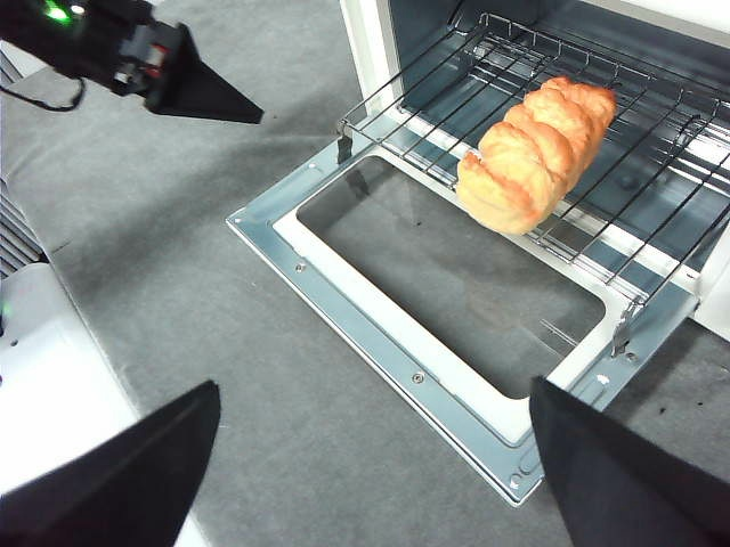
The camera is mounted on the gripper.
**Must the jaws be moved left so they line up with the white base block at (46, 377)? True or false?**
true

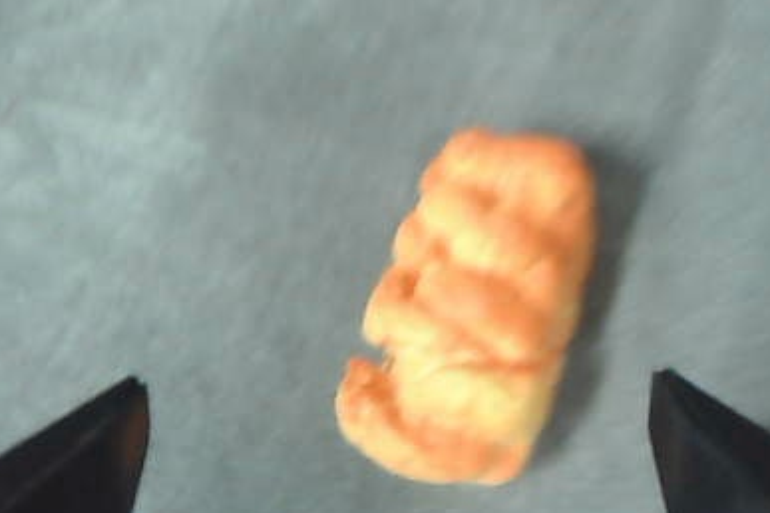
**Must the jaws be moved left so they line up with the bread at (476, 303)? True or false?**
false

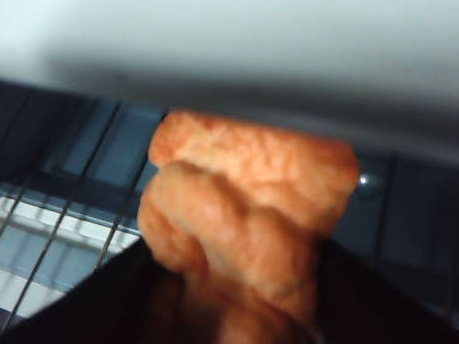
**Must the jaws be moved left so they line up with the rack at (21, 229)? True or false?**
true

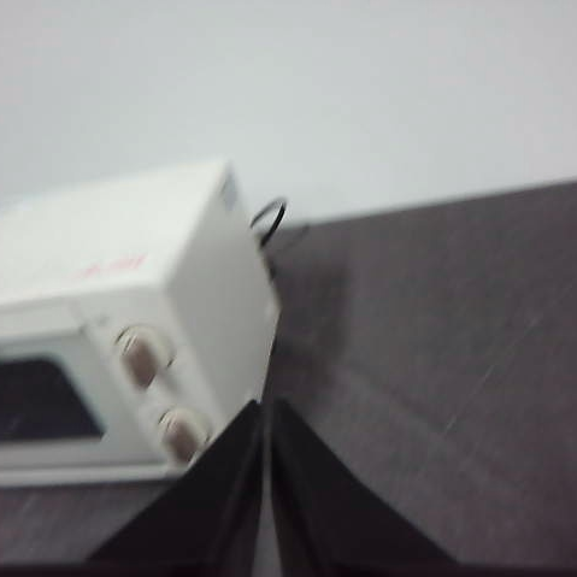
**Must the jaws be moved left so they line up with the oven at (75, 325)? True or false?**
true

